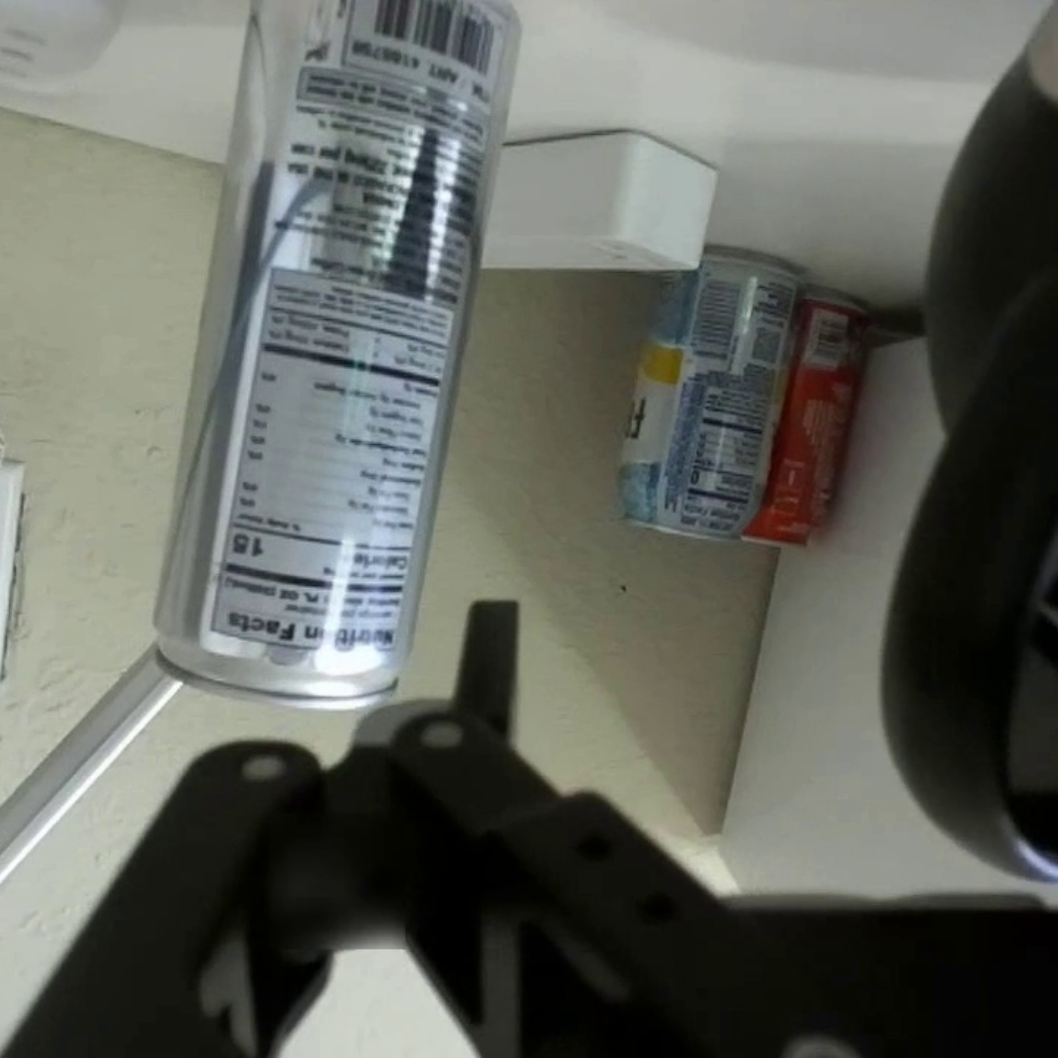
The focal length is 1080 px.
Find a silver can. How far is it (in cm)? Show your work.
Position in the image: (378, 75)
Endpoints: (203, 320), (457, 361)
Size in pixels = sqrt((457 - 203)^2 + (361 - 320)^2) = 257 px
Real size ≈ 5.2 cm
Depth = focal length * real size / size in pixels = 1080 * 5.2 / 257 = 21.9 cm
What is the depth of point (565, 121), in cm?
31.3
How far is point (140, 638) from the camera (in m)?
0.50
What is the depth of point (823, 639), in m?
0.53
